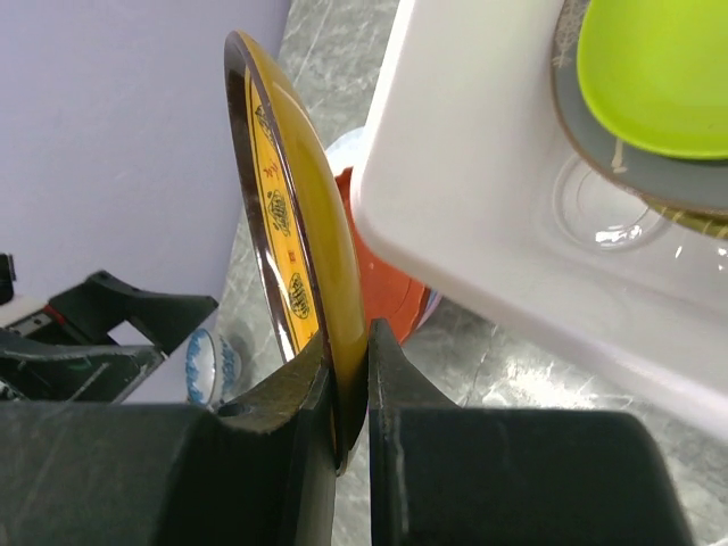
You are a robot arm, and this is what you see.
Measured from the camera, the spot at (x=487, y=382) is 14.3 inches away.
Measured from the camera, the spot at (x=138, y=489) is 1.2 inches away.
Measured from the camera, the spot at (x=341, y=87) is 21.4 inches away.
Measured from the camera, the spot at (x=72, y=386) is 11.9 inches away.
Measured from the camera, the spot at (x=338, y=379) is 3.6 inches away.
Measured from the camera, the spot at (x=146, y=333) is 15.8 inches away.
